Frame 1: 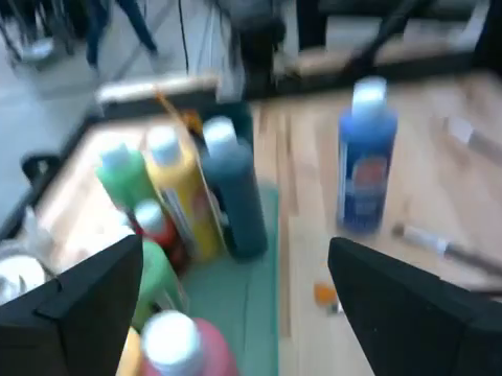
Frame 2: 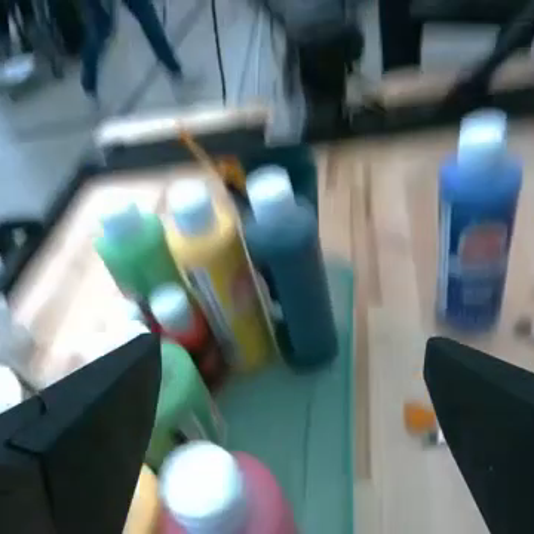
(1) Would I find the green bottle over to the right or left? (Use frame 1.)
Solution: left
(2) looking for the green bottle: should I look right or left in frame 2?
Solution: left
